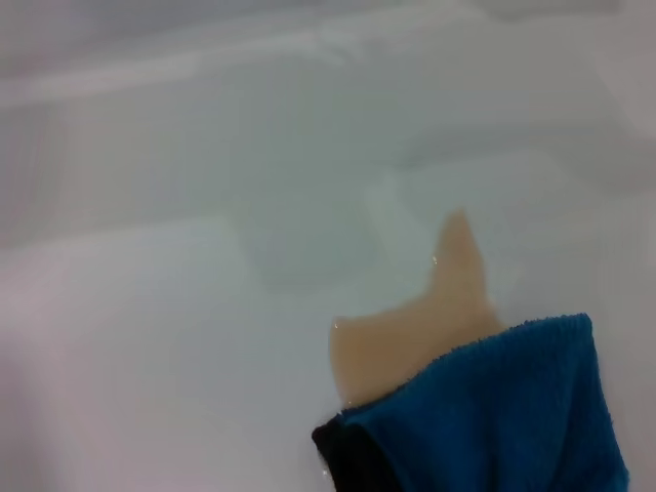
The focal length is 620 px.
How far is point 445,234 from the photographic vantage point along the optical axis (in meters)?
0.247

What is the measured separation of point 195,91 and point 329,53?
0.060 meters

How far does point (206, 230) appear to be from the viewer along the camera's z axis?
0.253 metres

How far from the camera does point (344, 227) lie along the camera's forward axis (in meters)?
0.248

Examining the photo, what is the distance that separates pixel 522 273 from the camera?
24.1 cm

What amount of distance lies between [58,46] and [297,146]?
0.399 ft

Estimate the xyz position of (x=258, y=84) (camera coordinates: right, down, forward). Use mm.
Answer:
(-32, -69, 265)

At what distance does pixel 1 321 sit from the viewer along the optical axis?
0.248 m

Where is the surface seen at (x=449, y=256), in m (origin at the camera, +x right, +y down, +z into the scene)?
(0.045, 0.004, 0.245)

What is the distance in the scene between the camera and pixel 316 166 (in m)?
0.252

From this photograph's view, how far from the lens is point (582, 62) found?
25.7cm

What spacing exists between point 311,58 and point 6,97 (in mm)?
134

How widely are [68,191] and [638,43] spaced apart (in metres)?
0.244

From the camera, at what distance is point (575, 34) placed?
263 mm

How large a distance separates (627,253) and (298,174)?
132mm

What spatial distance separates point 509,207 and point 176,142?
0.139 meters

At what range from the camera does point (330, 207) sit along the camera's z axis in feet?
0.817

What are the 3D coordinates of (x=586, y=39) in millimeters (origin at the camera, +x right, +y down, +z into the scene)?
(105, -87, 262)
